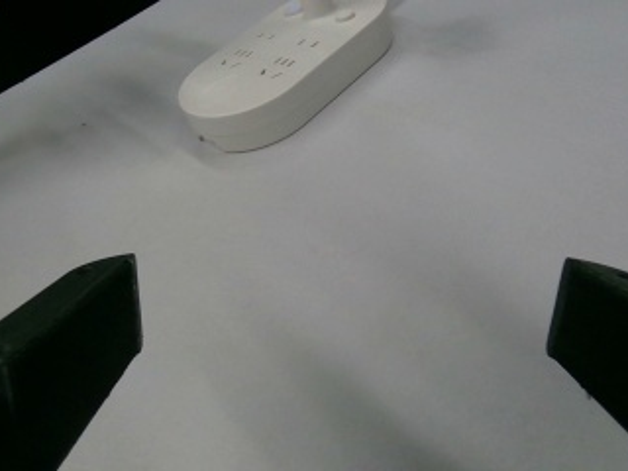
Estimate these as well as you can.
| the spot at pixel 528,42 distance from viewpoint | 275 millimeters. |
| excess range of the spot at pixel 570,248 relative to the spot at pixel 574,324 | 95 millimeters. |
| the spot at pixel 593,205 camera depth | 189 millimeters. |
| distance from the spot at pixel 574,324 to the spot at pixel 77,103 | 459 millimeters. |
